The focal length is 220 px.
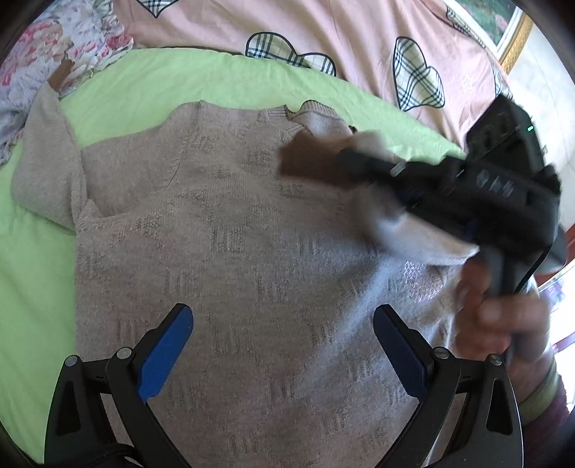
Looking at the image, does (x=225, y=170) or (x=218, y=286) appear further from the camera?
(x=225, y=170)

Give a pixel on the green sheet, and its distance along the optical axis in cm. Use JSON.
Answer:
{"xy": [161, 82], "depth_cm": 23.4}

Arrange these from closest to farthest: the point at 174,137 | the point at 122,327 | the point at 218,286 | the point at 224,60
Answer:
the point at 122,327, the point at 218,286, the point at 174,137, the point at 224,60

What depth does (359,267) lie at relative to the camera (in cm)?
19.2

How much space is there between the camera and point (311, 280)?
17.3 centimetres

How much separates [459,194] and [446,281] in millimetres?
202

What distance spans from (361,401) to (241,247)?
15.6cm

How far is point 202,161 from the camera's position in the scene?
7.33 inches

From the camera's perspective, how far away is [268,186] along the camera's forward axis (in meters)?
0.21

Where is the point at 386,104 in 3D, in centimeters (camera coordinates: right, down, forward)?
(23.1, -30.4, 42.0)

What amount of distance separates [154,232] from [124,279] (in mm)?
39

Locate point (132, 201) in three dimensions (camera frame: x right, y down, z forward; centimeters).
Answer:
(-12.8, -2.8, 15.1)

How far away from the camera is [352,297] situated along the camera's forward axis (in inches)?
6.97

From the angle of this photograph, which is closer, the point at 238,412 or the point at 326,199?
the point at 238,412

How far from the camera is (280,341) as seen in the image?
0.14 meters

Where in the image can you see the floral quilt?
(53,46)

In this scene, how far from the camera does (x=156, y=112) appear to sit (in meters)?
0.21

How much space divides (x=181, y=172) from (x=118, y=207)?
6.4cm

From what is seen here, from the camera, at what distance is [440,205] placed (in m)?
0.11
